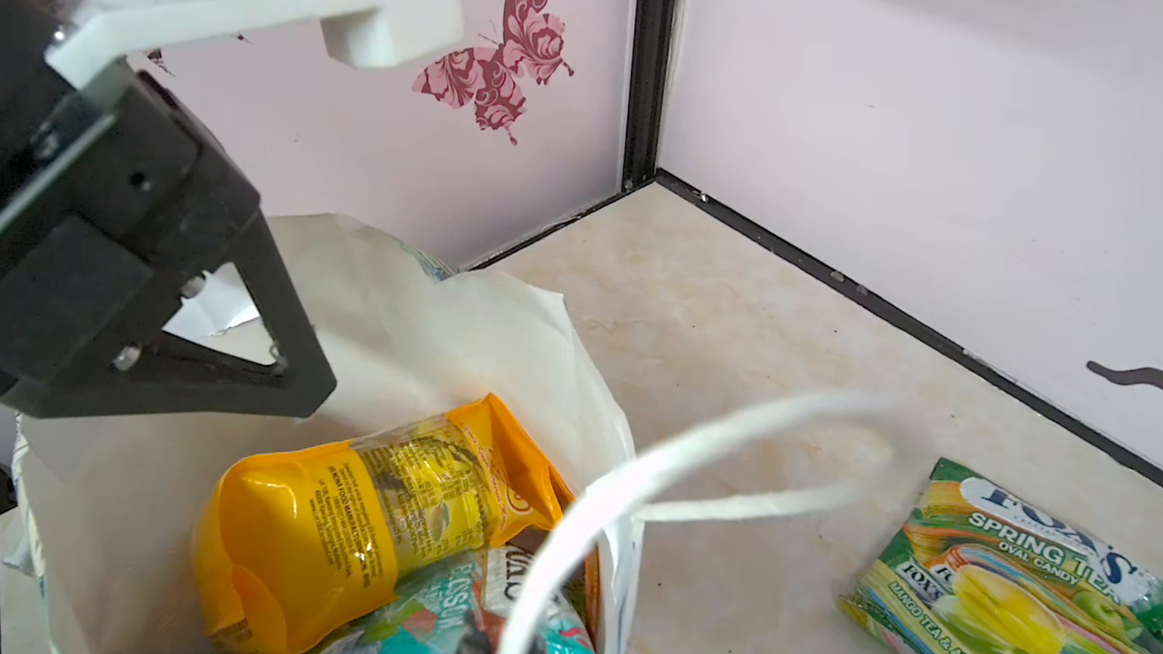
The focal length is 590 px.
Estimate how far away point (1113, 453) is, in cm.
44.2
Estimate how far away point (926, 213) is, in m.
0.51
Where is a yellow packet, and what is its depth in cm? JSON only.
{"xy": [329, 520], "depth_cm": 23.1}
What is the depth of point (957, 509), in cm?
38.1
